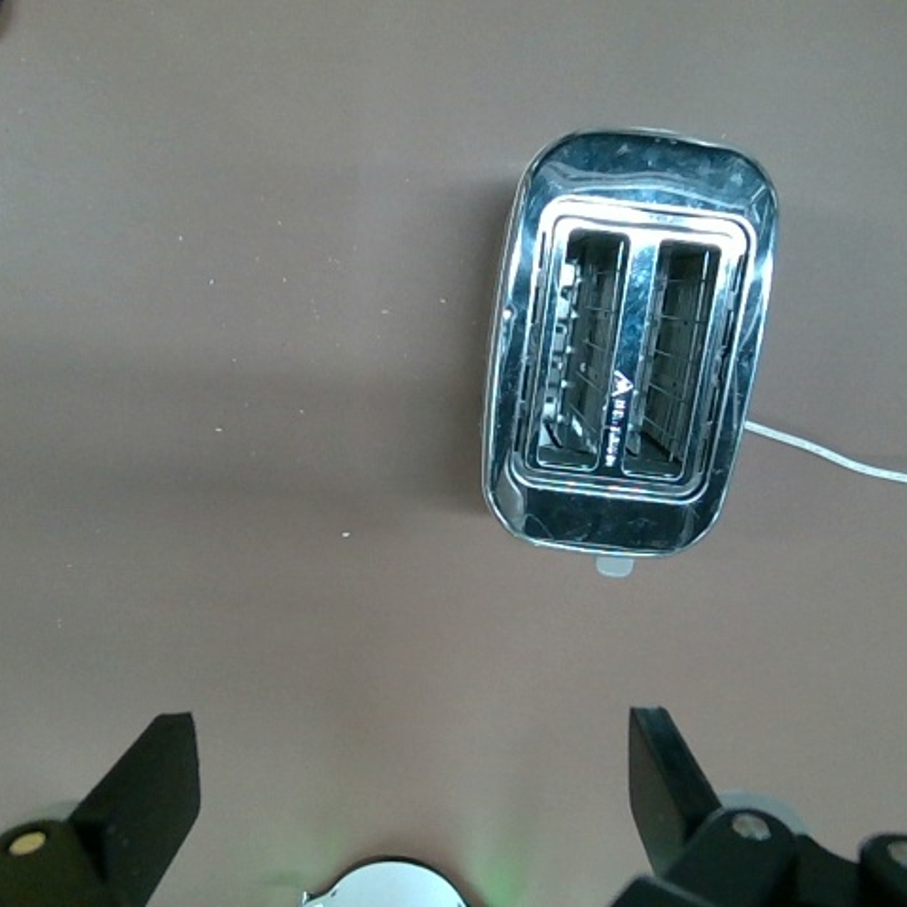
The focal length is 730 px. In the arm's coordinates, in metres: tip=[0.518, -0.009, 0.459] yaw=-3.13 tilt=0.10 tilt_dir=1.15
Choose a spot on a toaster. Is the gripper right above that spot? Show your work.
Toaster: at (626, 369)
Spot straight below the gripper: (467, 412)
Gap right in the picture ≈ 0.098 m
Gap up in the picture ≈ 0.052 m
Picture right, in the arm's axes = (cos(yaw), sin(yaw)) = (cos(-3.13), sin(-3.13)) = (-1.000, -0.012)
Picture up, in the arm's axes = (-sin(yaw), cos(yaw)) = (0.012, -1.000)
Move = gap right · picture right + gap up · picture up = 0.098 · (-1.000, -0.012) + 0.052 · (0.012, -1.000) = (-0.097, -0.053) m
Goal = tip + move = (0.518, -0.009) + (-0.097, -0.053) = (0.421, -0.062) m
Distance to move = √((-0.097)² + (-0.053)²) = 0.111 m
Lined up (within 0.02 m)? 0.111 ≥ 0.02, so no
